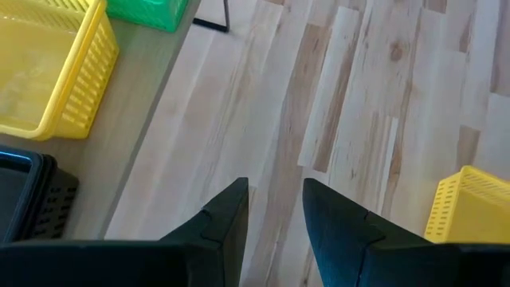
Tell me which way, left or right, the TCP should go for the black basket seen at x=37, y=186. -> left
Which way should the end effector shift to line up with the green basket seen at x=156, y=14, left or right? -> left
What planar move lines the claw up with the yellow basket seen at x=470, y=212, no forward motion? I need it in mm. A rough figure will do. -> 292 millimeters right, then 157 millimeters down
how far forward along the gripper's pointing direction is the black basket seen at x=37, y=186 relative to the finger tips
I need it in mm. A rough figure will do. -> 43 millimeters
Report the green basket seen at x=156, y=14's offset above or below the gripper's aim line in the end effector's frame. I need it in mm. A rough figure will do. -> 87 millimeters up
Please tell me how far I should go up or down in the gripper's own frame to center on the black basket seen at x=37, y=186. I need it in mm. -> 22 millimeters down
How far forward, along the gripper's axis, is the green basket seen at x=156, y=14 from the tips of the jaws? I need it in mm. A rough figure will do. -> 152 millimeters
